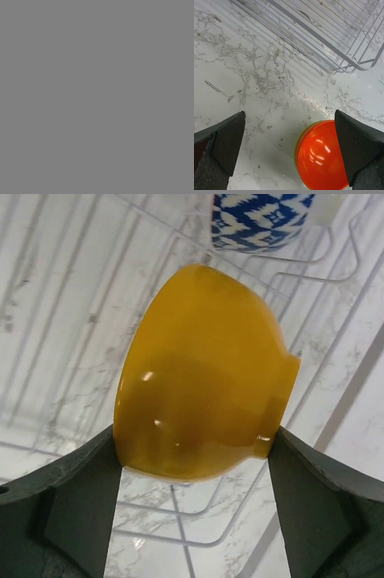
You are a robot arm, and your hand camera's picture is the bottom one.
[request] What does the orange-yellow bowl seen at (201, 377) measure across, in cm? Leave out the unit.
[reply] 6.6
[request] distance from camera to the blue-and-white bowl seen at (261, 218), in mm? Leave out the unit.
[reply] 152
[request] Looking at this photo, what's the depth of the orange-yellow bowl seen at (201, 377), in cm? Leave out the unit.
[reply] 11.4
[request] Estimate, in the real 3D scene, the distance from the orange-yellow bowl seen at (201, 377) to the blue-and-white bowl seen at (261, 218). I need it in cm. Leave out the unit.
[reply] 9.2
